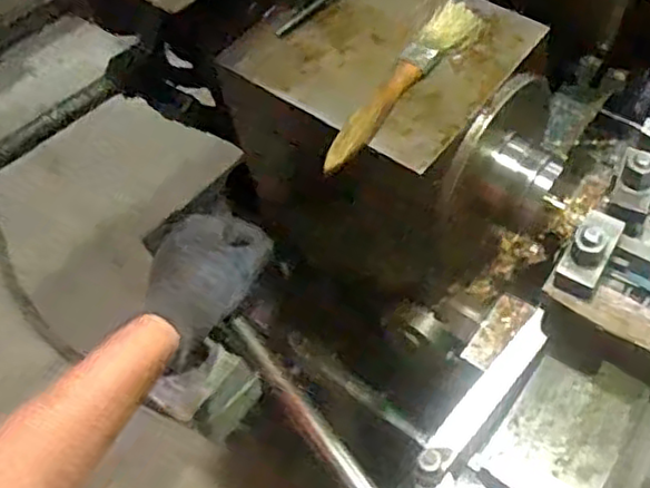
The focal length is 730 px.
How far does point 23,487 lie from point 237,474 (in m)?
1.010

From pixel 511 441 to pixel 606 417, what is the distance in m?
0.064

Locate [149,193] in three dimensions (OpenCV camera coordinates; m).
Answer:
(-0.382, -0.123, 1.722)

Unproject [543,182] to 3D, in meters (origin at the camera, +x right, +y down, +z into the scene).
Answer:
(0.144, -0.040, 0.463)

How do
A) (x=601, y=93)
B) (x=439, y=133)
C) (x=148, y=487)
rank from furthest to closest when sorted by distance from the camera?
1. (x=148, y=487)
2. (x=601, y=93)
3. (x=439, y=133)

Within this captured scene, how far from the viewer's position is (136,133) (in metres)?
1.606

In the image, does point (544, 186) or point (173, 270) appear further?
point (173, 270)

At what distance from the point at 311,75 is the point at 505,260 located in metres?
0.233

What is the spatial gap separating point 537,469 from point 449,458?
0.055 m

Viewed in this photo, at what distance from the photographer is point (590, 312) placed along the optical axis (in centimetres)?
43.8

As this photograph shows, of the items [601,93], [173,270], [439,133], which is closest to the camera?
[439,133]

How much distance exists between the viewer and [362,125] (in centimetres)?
42.9

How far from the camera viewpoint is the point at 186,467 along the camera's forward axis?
1396 millimetres

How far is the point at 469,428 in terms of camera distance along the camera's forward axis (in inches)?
18.31

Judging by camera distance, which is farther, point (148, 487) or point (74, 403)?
point (148, 487)

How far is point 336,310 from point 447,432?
0.325 m

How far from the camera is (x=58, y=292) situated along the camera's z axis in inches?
68.84

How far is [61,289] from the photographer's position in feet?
5.728

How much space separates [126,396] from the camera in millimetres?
485

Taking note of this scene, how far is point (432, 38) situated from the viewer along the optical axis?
459 millimetres

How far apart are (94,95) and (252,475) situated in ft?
3.137

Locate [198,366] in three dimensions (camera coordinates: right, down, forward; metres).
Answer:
(-0.118, 0.115, 0.774)
